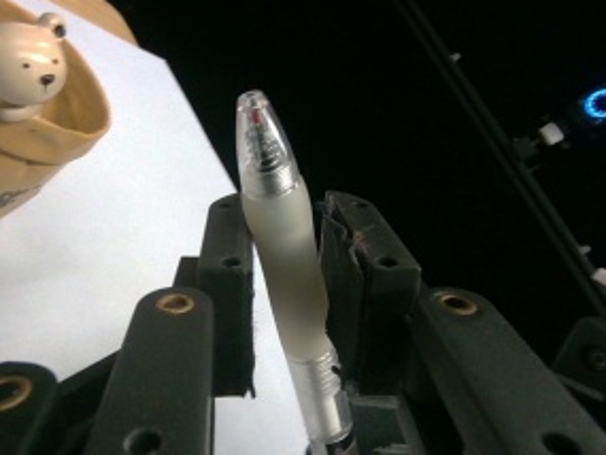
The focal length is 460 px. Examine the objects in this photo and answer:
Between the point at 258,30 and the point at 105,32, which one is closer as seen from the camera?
the point at 105,32

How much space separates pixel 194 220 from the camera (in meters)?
0.396

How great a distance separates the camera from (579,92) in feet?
3.351

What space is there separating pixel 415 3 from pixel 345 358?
1164 mm

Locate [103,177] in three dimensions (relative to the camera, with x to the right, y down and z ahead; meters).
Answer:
(-0.139, -0.035, 0.306)

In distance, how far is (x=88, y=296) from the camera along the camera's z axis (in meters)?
0.238

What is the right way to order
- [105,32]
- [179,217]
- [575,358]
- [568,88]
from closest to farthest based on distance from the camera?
1. [575,358]
2. [179,217]
3. [105,32]
4. [568,88]

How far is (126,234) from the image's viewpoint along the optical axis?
11.71 inches

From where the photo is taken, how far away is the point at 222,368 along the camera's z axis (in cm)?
8.0

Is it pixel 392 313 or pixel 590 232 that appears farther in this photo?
pixel 590 232

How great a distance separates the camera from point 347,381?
0.088 metres

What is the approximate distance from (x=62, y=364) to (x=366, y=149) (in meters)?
0.975

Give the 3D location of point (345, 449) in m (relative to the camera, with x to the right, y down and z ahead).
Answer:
(0.010, 0.054, 0.116)

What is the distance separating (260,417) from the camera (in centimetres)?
32.8

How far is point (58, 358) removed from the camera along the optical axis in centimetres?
20.2

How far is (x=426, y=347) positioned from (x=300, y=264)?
0.030m

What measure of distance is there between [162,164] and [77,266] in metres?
0.172

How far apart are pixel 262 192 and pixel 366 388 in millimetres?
39

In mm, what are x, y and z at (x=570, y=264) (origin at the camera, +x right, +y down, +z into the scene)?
(537, 75, 1007)

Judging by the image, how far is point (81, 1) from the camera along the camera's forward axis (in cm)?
46.9

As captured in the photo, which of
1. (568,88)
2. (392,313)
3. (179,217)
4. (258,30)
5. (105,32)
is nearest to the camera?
(392,313)

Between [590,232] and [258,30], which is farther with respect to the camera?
[258,30]

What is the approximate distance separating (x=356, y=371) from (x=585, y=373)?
0.142 meters
